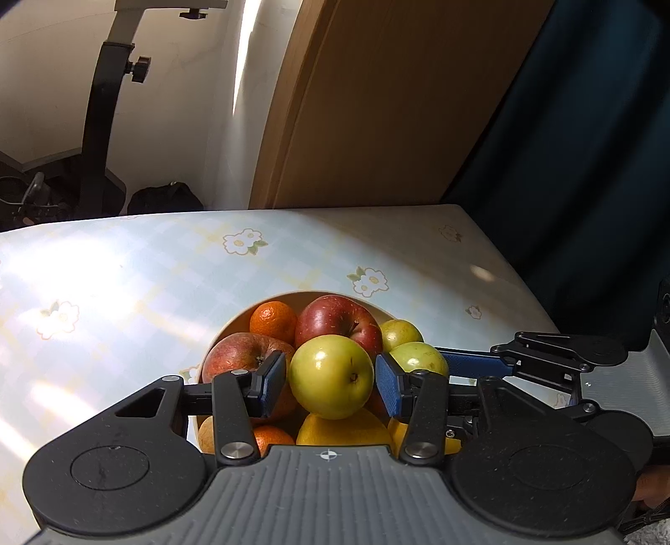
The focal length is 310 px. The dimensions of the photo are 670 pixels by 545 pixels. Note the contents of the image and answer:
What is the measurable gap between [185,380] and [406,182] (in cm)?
38.9

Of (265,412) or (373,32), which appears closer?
(265,412)

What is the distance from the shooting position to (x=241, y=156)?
0.475m

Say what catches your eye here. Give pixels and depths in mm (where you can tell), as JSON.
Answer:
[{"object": "yellow-green apple", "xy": [331, 375], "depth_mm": 131}, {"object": "flowered tablecloth", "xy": [126, 285], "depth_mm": 217}, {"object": "dark curtain", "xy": [586, 126]}]

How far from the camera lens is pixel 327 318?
0.191 metres

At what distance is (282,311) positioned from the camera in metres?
0.210

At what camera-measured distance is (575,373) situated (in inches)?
5.98

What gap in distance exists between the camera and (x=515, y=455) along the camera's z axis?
0.164ft

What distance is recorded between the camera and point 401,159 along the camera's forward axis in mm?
398

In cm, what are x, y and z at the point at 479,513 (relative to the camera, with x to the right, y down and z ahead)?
(2.6, 4.2, 3.8)

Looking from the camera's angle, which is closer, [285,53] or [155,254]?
[155,254]

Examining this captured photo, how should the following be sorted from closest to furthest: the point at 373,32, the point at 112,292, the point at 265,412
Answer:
the point at 265,412, the point at 112,292, the point at 373,32

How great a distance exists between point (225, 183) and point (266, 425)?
22.17 inches

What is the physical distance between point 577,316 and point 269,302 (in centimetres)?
49.7

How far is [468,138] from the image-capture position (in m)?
0.405

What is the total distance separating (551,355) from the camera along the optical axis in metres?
0.179

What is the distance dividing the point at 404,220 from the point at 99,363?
1.265 ft

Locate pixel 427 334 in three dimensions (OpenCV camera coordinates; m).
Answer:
(0.091, 0.055, 0.286)
